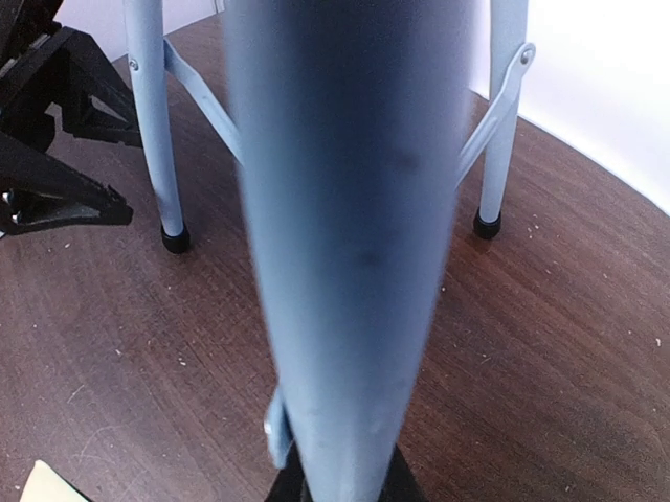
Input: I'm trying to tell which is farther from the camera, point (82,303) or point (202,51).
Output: point (202,51)
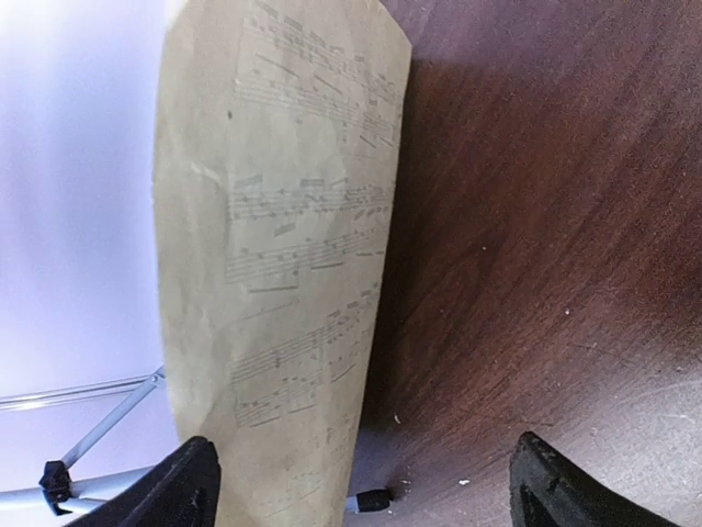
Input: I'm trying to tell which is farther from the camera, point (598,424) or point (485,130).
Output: point (485,130)
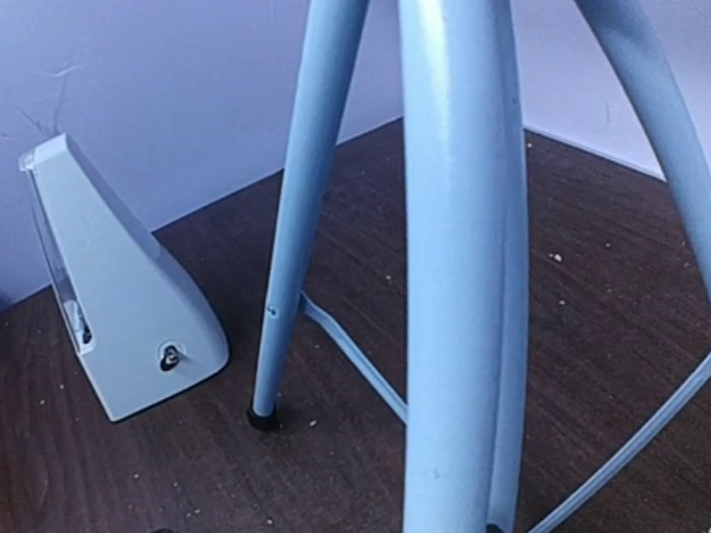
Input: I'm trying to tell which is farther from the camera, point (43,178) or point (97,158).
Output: point (97,158)
